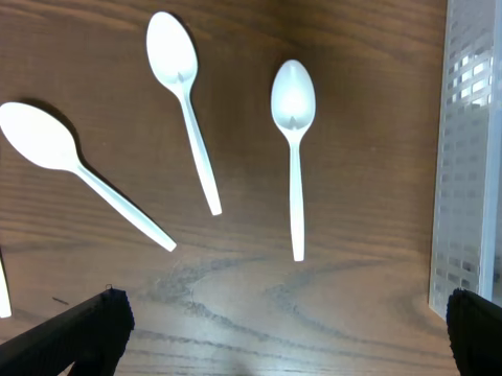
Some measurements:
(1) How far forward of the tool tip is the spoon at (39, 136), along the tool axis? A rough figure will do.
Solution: 188 millimetres along the approach axis.
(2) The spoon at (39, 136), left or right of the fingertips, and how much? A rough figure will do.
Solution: About 196 millimetres left.
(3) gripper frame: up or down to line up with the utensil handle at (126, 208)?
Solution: Move the gripper down.
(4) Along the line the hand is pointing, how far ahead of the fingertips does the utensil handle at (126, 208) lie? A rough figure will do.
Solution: That'd be 173 millimetres.
